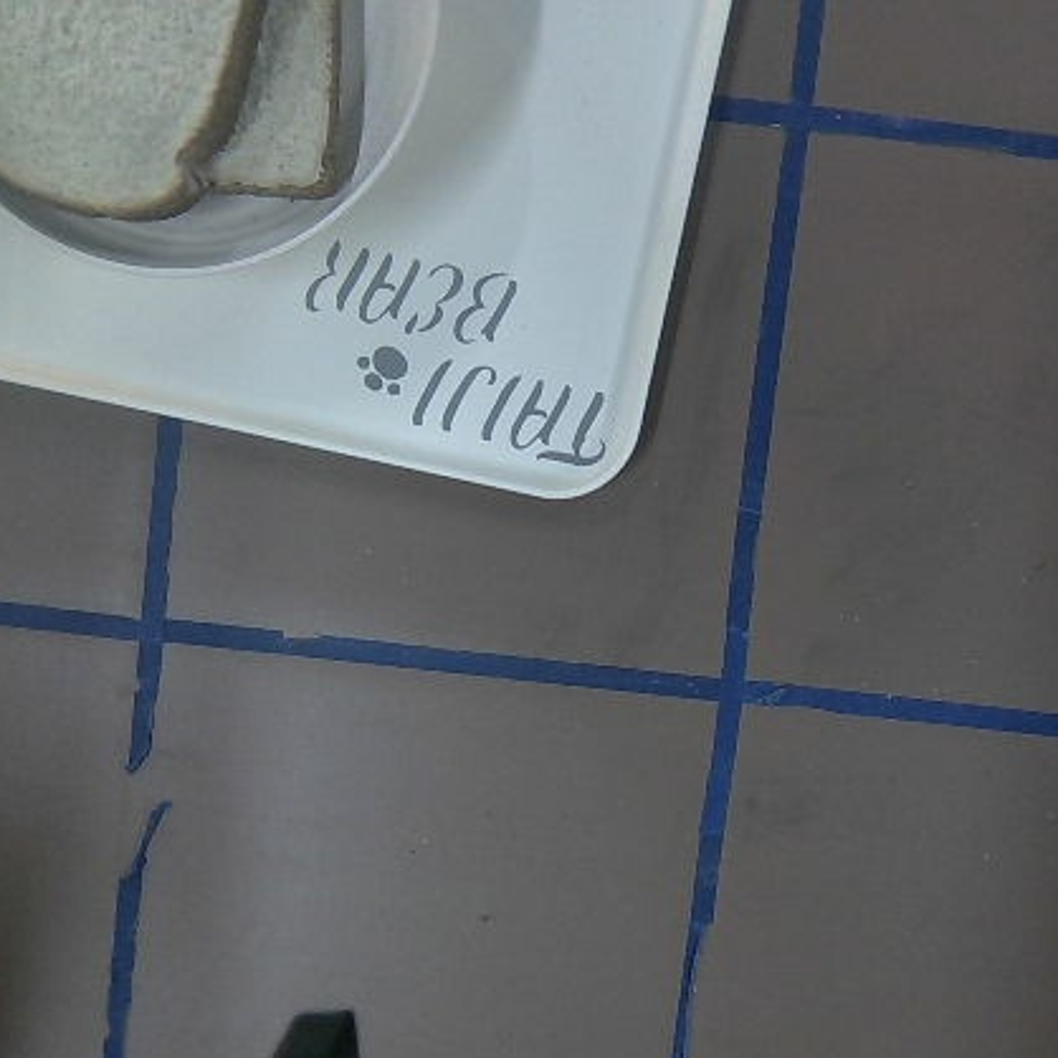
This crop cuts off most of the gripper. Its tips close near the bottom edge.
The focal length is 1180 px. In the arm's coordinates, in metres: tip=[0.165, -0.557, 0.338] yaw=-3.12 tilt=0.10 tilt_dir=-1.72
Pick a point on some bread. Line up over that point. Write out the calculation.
Bread: at (97, 102)
Going straight down, the gripper lands at: (641, 735)
Gap right in the image ≈ -0.199 m
Gap up in the image ≈ 0.245 m
Image right, in the arm's axes = (cos(yaw), sin(yaw)) = (cos(-3.12), sin(-3.12)) = (-1.000, -0.022)
Image up, in the arm's axes = (-sin(yaw), cos(yaw)) = (0.022, -1.000)
Move = gap right * image right + gap up * image up = -0.199 * (-1.000, -0.022) + 0.245 * (0.022, -1.000) = (0.204, -0.241) m
Target = tip + move = (0.165, -0.557) + (0.204, -0.241) = (0.369, -0.798) m
Distance to move = sqrt(0.204^2 + (-0.241)^2) = 0.316 m
Lined up to begin with (within 0.02 m)? 0.316 >= 0.02, so no
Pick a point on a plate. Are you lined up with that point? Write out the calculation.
Plate: at (383, 64)
Going straight down, the gripper lands at: (641, 735)
Gap right in the image ≈ -0.100 m
Gap up in the image ≈ 0.276 m
Image right, in the arm's axes = (cos(yaw), sin(yaw)) = (cos(-3.12), sin(-3.12)) = (-1.000, -0.022)
Image up, in the arm's axes = (-sin(yaw), cos(yaw)) = (0.022, -1.000)
Move = gap right * image right + gap up * image up = -0.100 * (-1.000, -0.022) + 0.276 * (0.022, -1.000) = (0.106, -0.274) m
Target = tip + move = (0.165, -0.557) + (0.106, -0.274) = (0.271, -0.831) m
Distance to move = sqrt(0.106^2 + (-0.274)^2) = 0.294 m
Lined up (within 0.02 m)? 0.294 >= 0.02, so no
